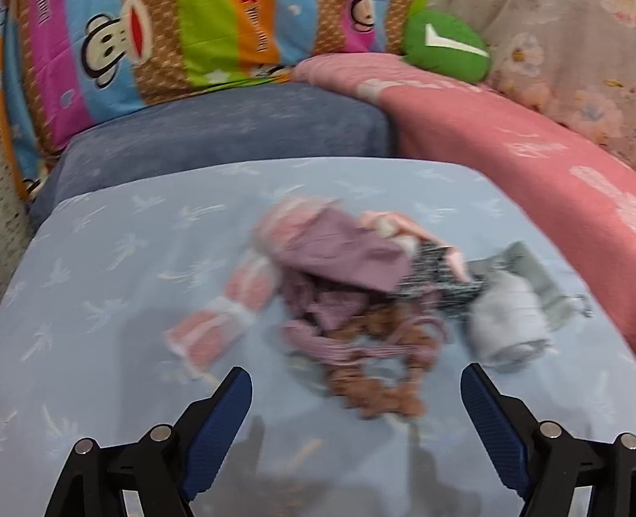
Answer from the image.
Q1. Find a pale blue sheet. Give the pixel, then the depth in inches. If it isn't there, say "None".
A1. [99, 268], 9.5 inches

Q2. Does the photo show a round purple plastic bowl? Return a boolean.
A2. false

Q3. At what distance from the camera does point [132, 286] appear? Answer in inches.
A3. I'd say 9.0 inches.

Q4. Give the depth of point [388, 83] relative to the camera. Answer in inches.
A4. Somewhere near 25.1 inches.

Q5. At which pixel can you see the brown scrunchie, and how far away, in inches? If it isn't there, say "None".
A5. [375, 388], 6.3 inches

